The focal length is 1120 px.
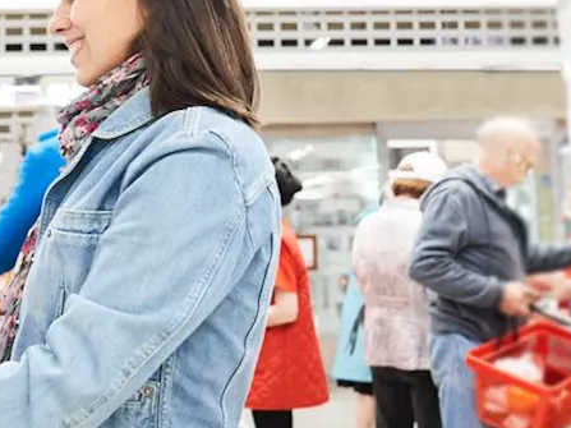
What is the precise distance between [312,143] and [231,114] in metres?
8.19

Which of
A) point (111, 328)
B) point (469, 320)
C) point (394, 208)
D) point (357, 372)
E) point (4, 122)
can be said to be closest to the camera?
point (111, 328)

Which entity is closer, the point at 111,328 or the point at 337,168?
the point at 111,328

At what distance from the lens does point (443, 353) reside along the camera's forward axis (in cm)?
426

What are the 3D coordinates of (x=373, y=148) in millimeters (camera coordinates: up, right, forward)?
(546, 712, 9549)

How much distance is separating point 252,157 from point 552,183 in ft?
28.3

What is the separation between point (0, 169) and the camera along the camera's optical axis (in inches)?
341

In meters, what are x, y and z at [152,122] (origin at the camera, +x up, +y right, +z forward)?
(0.10, -0.15, 1.26)

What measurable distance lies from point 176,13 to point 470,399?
3133mm

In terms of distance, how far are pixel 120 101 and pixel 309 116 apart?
797cm

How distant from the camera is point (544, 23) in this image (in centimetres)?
947

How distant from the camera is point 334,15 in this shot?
9.12 meters

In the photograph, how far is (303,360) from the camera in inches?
183

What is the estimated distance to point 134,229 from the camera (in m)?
1.16

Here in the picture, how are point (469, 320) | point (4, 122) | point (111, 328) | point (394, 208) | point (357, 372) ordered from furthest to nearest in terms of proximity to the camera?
point (4, 122) → point (357, 372) → point (394, 208) → point (469, 320) → point (111, 328)

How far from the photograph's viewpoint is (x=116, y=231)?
116 cm

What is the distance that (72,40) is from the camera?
133 centimetres

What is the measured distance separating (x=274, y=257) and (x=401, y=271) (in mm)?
3821

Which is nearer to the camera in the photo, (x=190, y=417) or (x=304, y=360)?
(x=190, y=417)

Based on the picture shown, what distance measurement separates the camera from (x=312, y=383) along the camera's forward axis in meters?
4.63

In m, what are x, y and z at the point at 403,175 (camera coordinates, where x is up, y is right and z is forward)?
(0.17, 0.51, 5.15)

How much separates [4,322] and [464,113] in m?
8.39

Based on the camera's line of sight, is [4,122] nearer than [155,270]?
No
